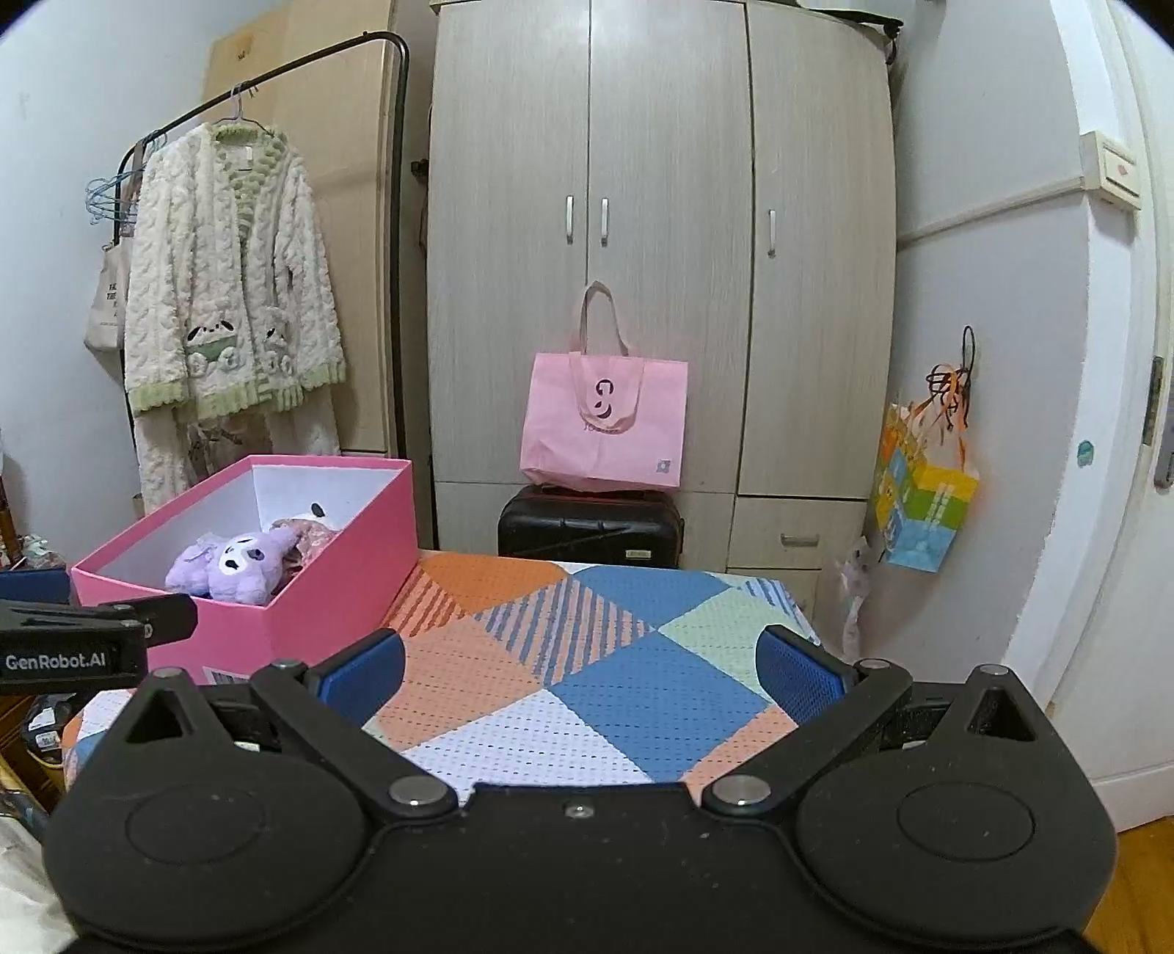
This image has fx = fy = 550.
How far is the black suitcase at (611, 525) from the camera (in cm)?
107.6
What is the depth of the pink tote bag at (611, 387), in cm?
110.7
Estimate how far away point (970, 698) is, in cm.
6.8
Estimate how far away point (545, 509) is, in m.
1.074
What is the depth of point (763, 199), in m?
0.987
